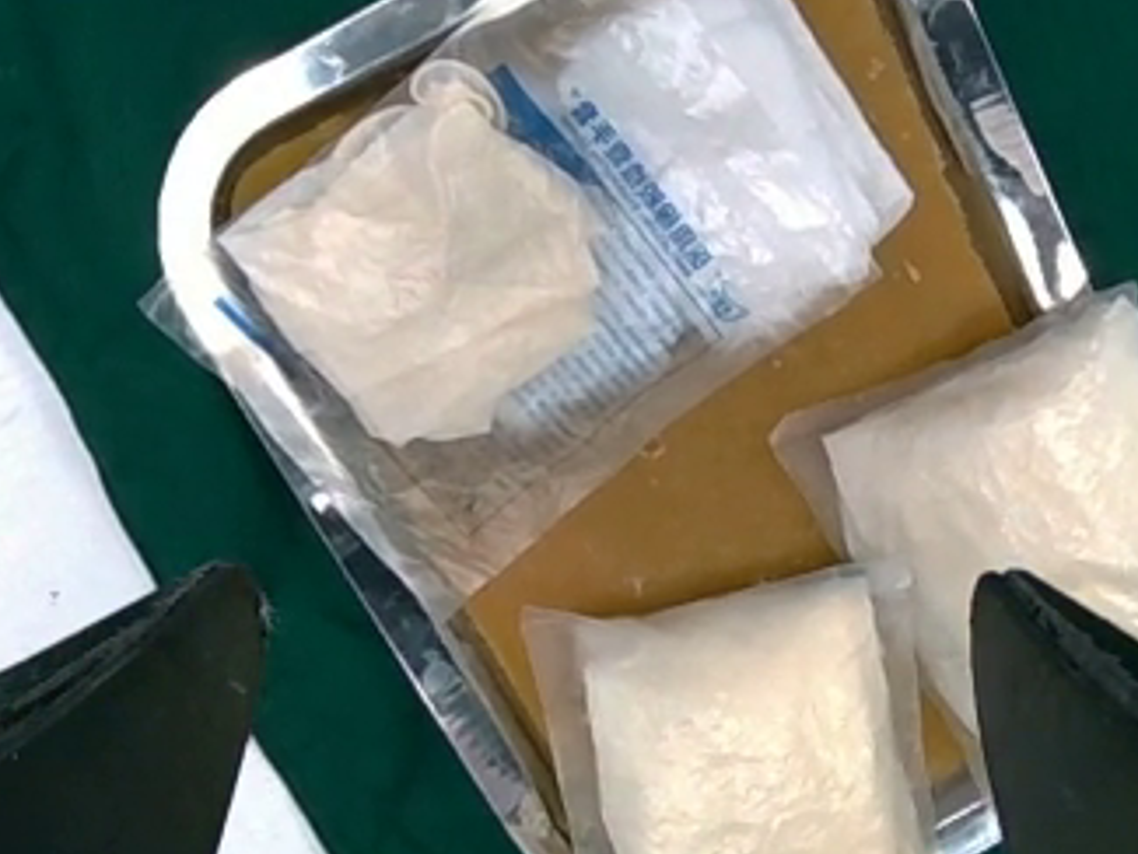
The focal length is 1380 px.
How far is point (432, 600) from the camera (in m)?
0.328
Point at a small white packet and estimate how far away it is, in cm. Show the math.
Position in the image: (737, 736)
Opposite edges: (574, 846), (926, 783)
Size in the image = sqrt((926 - 574)^2 + (846 - 783)^2) = 358 px
Real size ≈ 9.1 cm
Depth = focal length * real size / size in the image = 1380 * 9.1 / 358 = 35.1 cm
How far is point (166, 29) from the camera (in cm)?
29.8
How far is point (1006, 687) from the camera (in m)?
0.137
